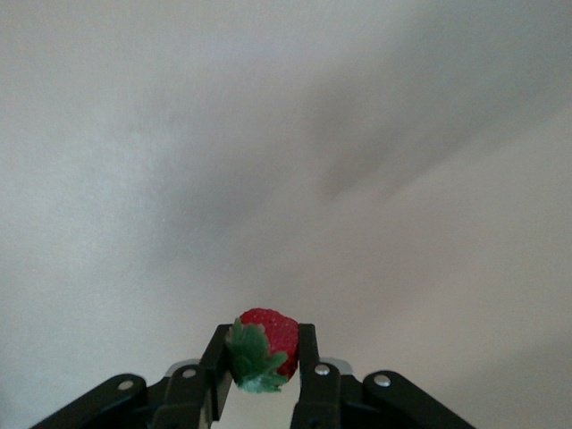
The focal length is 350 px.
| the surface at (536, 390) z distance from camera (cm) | 31.8 |
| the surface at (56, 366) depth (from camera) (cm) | 34.2 |
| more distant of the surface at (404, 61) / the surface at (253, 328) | surface at (404, 61) |
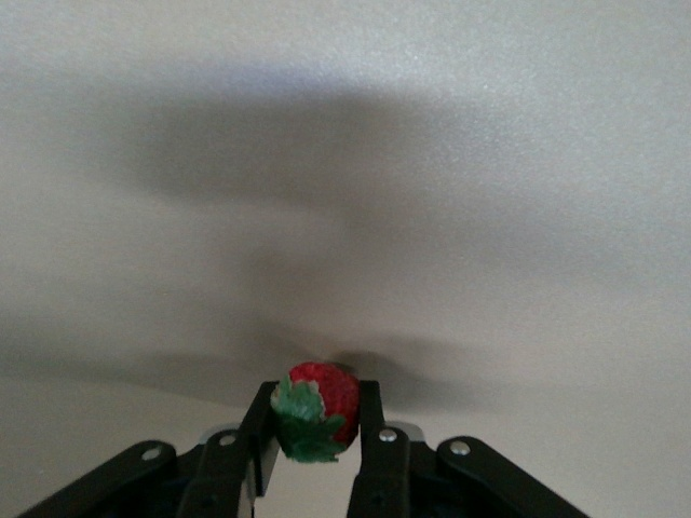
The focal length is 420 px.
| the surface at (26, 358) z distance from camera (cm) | 16.3 |
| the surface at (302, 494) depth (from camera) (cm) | 17.9 |
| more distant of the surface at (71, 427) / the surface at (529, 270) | surface at (71, 427) |
